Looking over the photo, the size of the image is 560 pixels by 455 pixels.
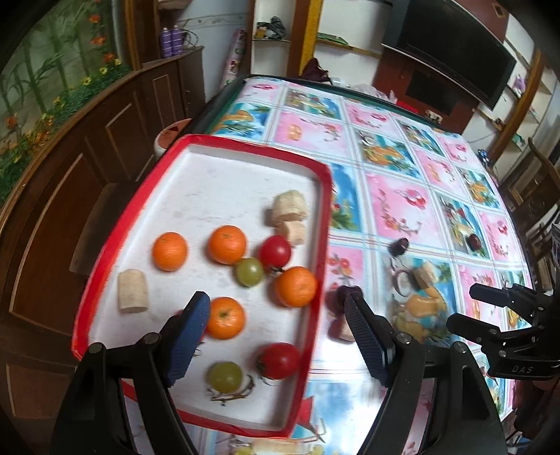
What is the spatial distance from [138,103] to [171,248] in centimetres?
116.8

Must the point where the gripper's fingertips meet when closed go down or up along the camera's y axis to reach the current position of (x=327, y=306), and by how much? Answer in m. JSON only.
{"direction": "down", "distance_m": 0.031}

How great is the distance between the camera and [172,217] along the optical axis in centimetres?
21.4

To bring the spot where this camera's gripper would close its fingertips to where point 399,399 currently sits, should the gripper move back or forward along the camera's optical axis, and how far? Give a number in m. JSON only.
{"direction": "back", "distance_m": 0.089}

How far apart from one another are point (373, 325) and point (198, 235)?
18.1 centimetres

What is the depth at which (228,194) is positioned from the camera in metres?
0.240

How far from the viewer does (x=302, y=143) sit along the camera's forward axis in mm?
322

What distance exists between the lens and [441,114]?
1189mm

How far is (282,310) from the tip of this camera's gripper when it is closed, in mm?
62

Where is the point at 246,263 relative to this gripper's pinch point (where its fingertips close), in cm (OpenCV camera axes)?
(-2.6, -1.2, 5.2)

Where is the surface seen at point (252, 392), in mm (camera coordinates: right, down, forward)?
(-21, 127, 143)

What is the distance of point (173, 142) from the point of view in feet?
1.045

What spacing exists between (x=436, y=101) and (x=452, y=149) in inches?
52.74

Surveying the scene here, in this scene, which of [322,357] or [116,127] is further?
[116,127]

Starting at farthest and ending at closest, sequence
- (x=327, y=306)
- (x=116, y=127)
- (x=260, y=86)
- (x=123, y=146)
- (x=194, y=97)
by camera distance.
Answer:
1. (x=194, y=97)
2. (x=123, y=146)
3. (x=116, y=127)
4. (x=260, y=86)
5. (x=327, y=306)

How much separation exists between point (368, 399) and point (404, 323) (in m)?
0.089

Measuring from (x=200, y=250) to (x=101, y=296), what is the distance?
4.50 inches

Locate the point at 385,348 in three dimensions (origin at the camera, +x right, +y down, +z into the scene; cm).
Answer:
(4.1, 4.2, 6.6)

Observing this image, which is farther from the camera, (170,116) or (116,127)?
(170,116)

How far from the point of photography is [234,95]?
410mm

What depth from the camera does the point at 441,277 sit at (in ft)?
0.723

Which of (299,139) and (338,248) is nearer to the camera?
(338,248)

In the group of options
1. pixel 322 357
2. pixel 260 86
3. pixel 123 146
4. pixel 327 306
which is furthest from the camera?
pixel 123 146

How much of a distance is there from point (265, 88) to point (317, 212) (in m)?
0.364

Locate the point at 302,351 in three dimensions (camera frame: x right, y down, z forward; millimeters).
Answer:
(20, 94, 159)

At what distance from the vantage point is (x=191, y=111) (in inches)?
47.95

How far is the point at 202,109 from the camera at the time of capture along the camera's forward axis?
1.252 ft
